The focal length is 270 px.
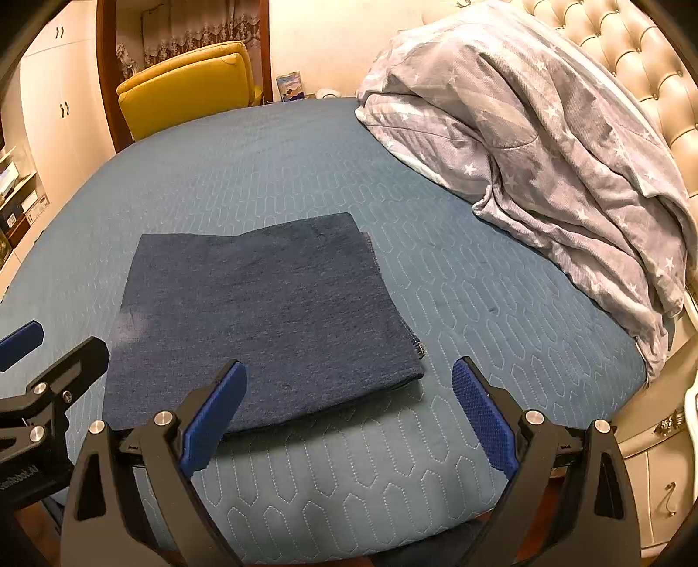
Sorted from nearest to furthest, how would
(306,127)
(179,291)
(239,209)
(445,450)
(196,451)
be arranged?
1. (196,451)
2. (445,450)
3. (179,291)
4. (239,209)
5. (306,127)

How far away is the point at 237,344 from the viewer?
24.0cm

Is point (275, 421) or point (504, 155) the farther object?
point (504, 155)

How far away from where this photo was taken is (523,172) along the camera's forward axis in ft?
1.13

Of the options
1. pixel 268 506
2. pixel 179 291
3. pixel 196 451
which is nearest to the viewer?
pixel 196 451

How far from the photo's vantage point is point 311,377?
0.22m

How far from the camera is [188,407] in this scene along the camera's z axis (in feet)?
0.23

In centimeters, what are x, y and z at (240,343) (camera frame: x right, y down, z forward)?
(-10.8, 5.2, 24.0)

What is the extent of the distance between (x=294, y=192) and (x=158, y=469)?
49.5 cm

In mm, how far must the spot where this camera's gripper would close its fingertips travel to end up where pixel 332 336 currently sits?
118

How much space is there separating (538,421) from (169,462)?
108 mm

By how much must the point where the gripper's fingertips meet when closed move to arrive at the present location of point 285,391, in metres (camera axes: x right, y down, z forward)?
(-0.058, 0.049, 0.084)

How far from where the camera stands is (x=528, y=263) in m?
0.37

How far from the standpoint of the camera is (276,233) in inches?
12.57

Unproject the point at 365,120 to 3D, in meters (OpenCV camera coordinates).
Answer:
(0.047, -0.572, 0.768)

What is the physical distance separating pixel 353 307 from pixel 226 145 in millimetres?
765

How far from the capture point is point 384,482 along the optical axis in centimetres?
18.1

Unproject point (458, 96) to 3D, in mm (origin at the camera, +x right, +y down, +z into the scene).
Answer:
(196, -356, 367)

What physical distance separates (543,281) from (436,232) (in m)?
0.20

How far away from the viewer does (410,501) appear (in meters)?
0.17

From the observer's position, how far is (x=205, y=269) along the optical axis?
0.29 meters

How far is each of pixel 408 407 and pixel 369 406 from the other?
3.6cm

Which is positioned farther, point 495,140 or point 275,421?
point 495,140

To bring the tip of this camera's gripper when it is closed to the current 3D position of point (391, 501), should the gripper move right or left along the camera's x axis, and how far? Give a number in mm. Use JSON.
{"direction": "right", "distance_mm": 32}

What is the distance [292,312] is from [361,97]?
102.9 centimetres

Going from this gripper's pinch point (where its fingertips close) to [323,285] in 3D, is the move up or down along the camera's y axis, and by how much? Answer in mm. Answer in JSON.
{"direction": "up", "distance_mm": 42}

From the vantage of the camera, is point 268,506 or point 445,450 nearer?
point 268,506
